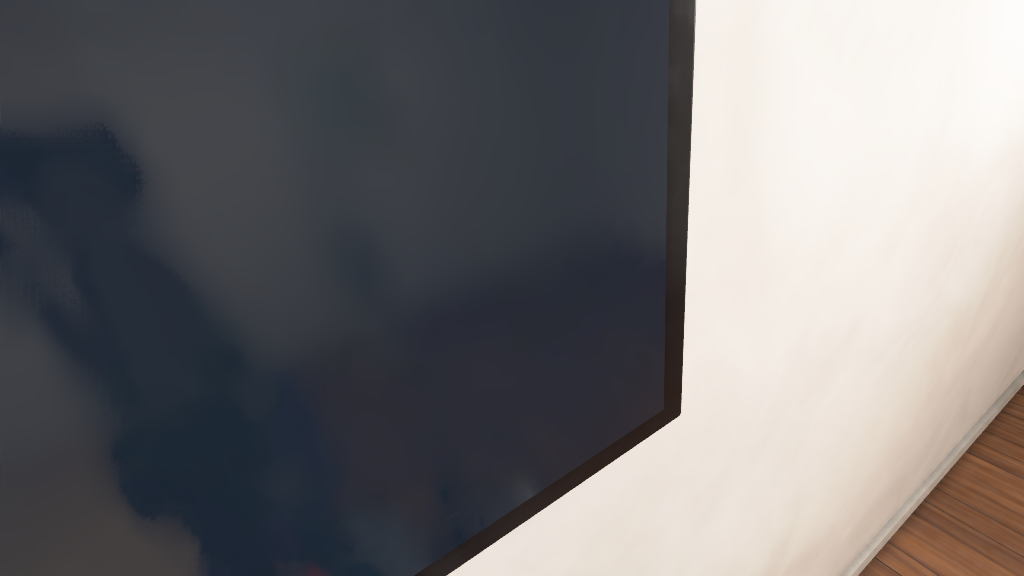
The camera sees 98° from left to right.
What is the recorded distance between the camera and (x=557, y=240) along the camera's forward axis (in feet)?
0.848

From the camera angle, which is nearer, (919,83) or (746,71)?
(746,71)

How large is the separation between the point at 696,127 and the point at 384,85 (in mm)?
322

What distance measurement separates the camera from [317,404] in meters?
0.216

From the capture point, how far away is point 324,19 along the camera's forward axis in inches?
6.52

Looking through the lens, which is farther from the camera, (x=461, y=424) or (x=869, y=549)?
(x=869, y=549)

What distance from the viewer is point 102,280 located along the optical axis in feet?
0.517

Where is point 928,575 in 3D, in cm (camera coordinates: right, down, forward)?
(137.9, 95.2, 149.7)

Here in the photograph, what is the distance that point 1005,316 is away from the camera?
1.444m

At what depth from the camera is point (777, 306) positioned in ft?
2.002

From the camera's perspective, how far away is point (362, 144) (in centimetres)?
18.7

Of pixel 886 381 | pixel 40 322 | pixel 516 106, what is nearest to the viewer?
pixel 40 322

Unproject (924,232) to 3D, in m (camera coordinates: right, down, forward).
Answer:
(0.736, -0.099, 0.807)

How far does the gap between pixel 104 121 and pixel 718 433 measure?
709 millimetres

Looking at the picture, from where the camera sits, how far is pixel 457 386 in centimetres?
25.7

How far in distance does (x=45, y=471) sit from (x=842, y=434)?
3.955ft

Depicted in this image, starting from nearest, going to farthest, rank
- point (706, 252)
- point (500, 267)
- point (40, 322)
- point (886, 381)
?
point (40, 322) < point (500, 267) < point (706, 252) < point (886, 381)

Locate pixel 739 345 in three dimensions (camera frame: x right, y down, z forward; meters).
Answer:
(0.298, 0.075, 0.592)

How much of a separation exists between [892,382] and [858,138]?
74.1cm

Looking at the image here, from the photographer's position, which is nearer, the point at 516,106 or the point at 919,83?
the point at 516,106

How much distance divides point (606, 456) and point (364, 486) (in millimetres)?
201

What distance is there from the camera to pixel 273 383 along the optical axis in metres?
0.201

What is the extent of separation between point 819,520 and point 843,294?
714mm
